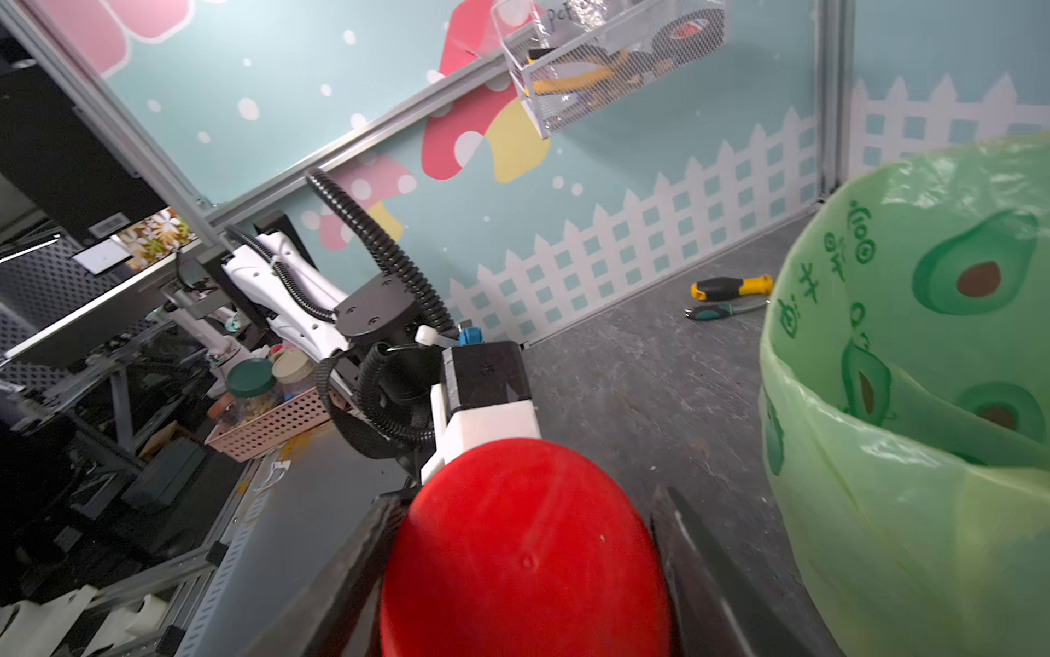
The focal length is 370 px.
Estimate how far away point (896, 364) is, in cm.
24.3
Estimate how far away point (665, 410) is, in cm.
47.8
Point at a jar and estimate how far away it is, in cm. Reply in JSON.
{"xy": [249, 381], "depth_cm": 70.9}
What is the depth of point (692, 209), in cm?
70.4
